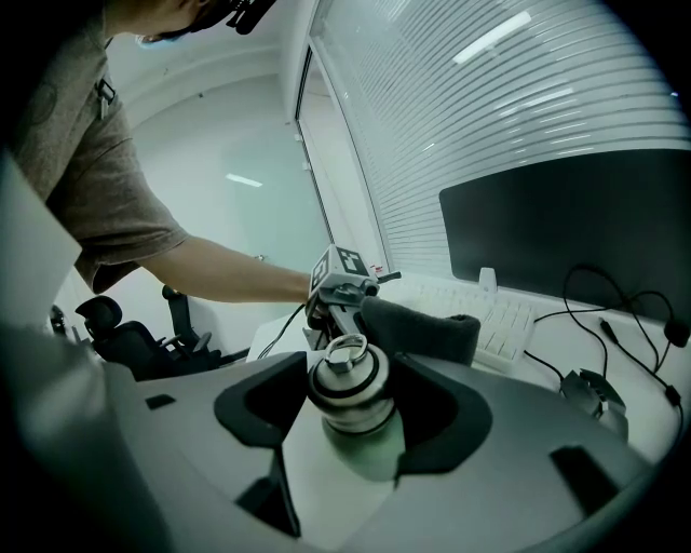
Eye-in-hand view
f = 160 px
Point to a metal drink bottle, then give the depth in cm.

x=346, y=388, 8.4 cm

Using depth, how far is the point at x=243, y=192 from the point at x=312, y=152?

Approximately 89.4 cm.

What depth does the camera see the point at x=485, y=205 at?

Approximately 26.3 cm.

